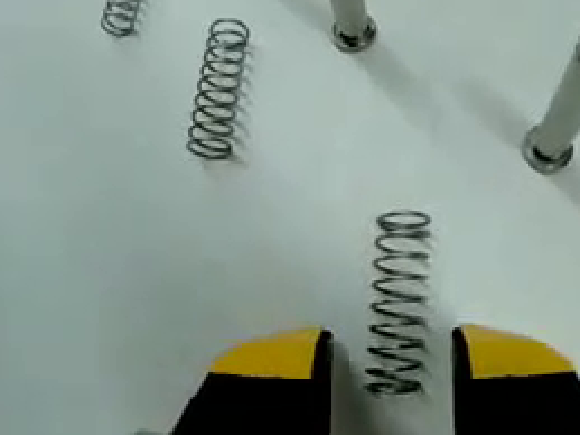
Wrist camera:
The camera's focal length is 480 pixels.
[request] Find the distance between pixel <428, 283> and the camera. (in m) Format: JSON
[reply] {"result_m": 0.134}
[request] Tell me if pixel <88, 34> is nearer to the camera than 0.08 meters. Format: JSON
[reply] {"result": false}
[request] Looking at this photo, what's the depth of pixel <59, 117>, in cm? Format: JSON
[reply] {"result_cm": 19.1}
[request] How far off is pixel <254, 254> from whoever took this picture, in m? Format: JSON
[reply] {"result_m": 0.150}
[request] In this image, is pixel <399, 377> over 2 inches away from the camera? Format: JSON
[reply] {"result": true}
